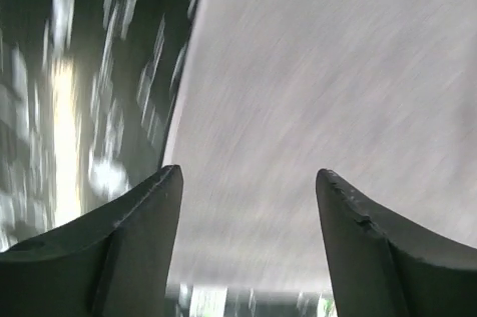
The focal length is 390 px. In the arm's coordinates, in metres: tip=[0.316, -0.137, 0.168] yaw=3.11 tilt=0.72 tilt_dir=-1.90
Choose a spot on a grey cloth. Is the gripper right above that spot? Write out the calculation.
Grey cloth: pixel (380, 41)
Spot straight below the gripper: (198, 114)
Error right in the image ≈ 0.152 m
Error up in the image ≈ 0.059 m
Image right, in the arm's axes = (cos(yaw), sin(yaw)) = (cos(3.11), sin(3.11)) = (-1.000, 0.032)
Image up, in the arm's axes = (-sin(yaw), cos(yaw)) = (-0.032, -1.000)
Move = error right × image right + error up × image up = 0.152 × (-1.000, 0.032) + 0.059 × (-0.032, -1.000) = (-0.154, -0.054) m
Target = tip + move = (0.316, -0.137) + (-0.154, -0.054) = (0.162, -0.191) m
Distance to move = √((-0.154)² + (-0.054)²) = 0.163 m
Lined up (within 0.02 m)? 0.163 ≥ 0.02, so no
